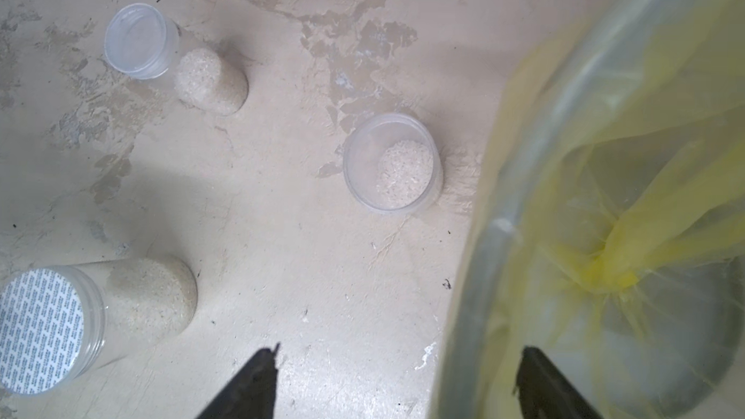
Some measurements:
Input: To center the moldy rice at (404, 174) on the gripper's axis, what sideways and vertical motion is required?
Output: 0.2 centimeters to the right, 2.4 centimeters down.
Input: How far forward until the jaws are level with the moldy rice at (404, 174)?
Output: 15.6 centimeters.
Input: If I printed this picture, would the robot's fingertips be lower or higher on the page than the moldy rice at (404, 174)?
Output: Lower.
